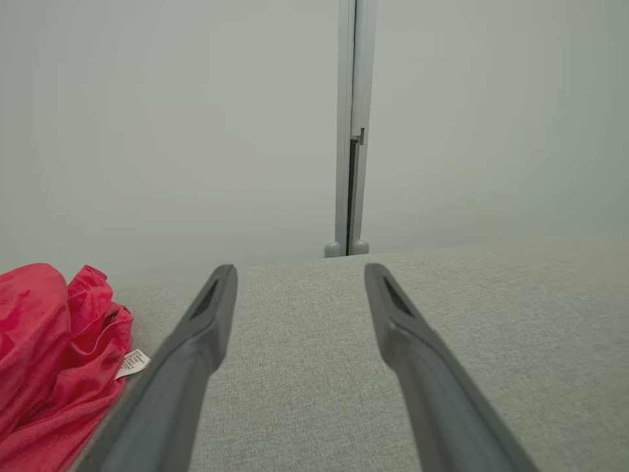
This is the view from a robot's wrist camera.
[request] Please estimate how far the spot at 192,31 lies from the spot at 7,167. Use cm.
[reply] A straight line from the spot at 192,31 to the spot at 7,167 would be 42.8 cm long.
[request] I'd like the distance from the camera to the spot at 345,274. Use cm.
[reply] From the lens, the spot at 345,274 is about 40.1 cm away.
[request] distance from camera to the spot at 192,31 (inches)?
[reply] The estimated depth of the spot at 192,31 from the camera is 22.1 in.
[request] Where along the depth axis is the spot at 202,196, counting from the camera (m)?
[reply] From the viewpoint of this photo, the spot at 202,196 is 0.676 m away.
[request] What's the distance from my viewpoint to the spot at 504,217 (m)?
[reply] The depth of the spot at 504,217 is 0.836 m.
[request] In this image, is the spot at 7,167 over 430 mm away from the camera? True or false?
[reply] true
